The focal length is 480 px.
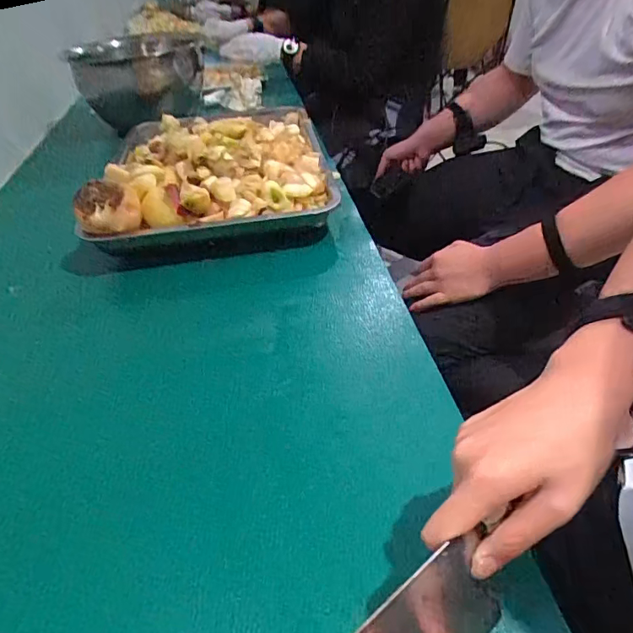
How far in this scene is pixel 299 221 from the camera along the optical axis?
611 millimetres

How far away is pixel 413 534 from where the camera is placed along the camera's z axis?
1.119 feet

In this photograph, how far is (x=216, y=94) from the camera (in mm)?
1146

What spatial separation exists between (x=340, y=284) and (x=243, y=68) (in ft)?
3.21

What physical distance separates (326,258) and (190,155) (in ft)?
0.78

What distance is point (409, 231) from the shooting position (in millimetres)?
1181

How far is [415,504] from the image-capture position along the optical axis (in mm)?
355

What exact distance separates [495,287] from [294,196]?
1.102 ft

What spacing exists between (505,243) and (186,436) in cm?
51.8

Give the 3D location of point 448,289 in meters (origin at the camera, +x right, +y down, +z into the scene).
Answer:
(0.202, -0.041, 0.738)

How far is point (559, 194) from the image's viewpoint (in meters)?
0.81

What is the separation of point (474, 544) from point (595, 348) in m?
0.13

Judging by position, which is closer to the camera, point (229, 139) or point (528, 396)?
point (528, 396)

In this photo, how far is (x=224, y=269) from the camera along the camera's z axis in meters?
0.60

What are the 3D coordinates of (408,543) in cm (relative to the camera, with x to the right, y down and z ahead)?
(6.4, 15.9, 33.7)

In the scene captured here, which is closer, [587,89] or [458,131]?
[587,89]

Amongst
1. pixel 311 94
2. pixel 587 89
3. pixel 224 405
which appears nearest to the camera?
pixel 224 405

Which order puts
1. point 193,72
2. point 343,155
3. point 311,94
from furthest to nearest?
point 311,94 > point 343,155 > point 193,72

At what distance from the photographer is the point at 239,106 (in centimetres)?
113.0

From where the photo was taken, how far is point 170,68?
982 mm

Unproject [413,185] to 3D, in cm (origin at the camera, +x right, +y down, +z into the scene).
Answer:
(21.8, -29.5, 108.9)

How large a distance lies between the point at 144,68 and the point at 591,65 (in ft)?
2.56

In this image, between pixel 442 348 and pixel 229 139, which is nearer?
pixel 229 139
